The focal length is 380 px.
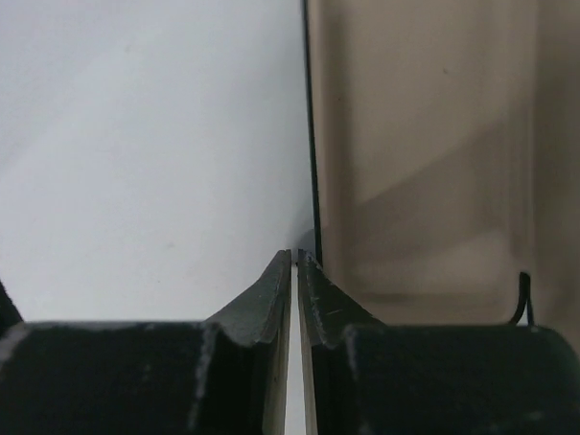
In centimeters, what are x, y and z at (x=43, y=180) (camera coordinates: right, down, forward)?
(-11.9, -1.8, 18.1)

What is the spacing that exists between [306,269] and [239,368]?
0.074m

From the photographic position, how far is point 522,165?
0.134 meters

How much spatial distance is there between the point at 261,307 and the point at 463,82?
108 mm

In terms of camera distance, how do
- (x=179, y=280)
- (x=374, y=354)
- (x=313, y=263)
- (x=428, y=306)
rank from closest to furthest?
(x=374, y=354), (x=313, y=263), (x=428, y=306), (x=179, y=280)

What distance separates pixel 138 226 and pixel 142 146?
0.037 meters

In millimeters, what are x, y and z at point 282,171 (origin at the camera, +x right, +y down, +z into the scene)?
(-3, -19, 153)

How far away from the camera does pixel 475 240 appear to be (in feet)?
0.465

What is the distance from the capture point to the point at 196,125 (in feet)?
0.522

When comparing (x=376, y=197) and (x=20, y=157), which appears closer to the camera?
(x=376, y=197)

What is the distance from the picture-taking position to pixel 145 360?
0.108ft

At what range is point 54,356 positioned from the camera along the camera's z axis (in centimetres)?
3.3

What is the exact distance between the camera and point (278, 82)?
0.148 metres

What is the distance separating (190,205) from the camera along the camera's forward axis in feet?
0.541

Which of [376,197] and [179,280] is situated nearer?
[376,197]

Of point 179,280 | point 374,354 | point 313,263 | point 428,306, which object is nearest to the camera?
point 374,354

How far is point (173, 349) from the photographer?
0.110 ft

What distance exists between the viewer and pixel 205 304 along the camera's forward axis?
0.170m

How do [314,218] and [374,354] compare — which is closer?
[374,354]

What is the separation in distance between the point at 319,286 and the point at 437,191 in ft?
0.219

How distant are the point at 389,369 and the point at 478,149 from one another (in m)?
0.127

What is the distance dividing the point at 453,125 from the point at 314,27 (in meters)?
0.064

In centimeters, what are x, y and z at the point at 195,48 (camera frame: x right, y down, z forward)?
(-3.9, -7.0, 15.4)
